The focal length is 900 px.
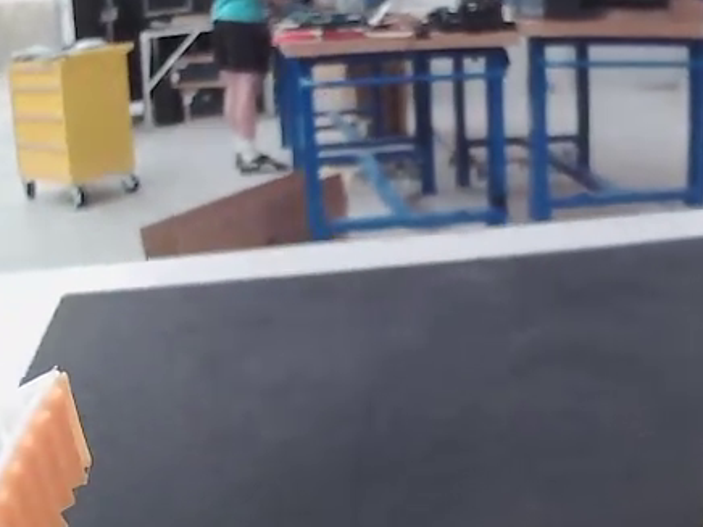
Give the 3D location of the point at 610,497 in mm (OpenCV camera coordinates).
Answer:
(161, 148, 525)

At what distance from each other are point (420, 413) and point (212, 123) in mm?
6370

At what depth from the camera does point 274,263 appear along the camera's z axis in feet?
3.399

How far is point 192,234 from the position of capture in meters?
2.908

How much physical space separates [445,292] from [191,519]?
444 mm

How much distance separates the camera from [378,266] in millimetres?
993

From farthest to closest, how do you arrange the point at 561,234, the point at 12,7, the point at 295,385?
the point at 12,7
the point at 561,234
the point at 295,385

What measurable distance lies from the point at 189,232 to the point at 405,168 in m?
2.034

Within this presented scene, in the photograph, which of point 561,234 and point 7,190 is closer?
point 561,234

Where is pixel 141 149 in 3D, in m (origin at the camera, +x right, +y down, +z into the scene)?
(-1.472, -0.787, 5.987)

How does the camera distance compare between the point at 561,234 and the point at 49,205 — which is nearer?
the point at 561,234

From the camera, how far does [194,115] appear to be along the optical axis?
6.949m

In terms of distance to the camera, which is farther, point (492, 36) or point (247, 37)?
point (247, 37)

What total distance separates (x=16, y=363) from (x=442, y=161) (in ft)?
13.835

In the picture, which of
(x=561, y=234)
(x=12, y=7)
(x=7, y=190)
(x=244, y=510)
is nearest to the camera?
(x=244, y=510)

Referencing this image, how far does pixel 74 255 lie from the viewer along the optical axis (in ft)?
11.846

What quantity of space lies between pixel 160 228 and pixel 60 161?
182.3 centimetres

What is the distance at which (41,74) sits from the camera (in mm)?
4222

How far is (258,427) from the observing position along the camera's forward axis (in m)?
0.650

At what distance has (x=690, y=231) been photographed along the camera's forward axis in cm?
104.9

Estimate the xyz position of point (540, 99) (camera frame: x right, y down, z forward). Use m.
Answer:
(0.653, -0.572, 3.005)

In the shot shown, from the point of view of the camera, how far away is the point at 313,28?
128.94 inches

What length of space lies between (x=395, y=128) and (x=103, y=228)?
1.819 meters
